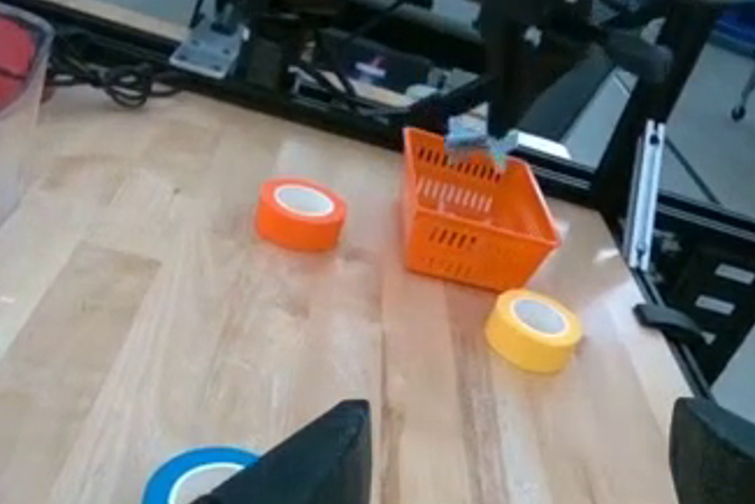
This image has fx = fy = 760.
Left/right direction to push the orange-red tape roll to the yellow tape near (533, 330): right.
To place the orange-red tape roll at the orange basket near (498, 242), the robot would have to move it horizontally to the right in the image.
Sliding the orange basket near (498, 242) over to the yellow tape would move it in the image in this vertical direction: down.
